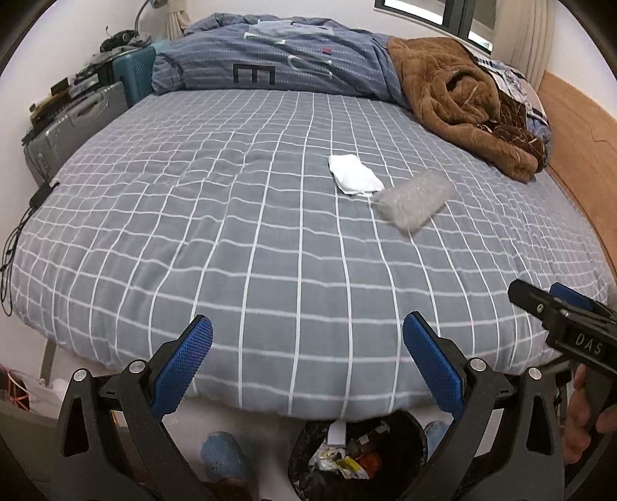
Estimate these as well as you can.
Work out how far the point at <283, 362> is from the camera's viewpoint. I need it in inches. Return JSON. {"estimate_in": 7.5}
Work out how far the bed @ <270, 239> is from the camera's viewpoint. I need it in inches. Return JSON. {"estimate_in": 10.3}
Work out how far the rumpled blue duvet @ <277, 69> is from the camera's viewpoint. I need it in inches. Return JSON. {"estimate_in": 24.9}
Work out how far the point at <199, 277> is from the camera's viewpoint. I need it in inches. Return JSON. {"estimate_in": 8.7}
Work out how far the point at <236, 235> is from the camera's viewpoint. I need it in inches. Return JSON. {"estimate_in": 10.1}
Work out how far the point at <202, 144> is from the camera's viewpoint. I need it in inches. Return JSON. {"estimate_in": 15.4}
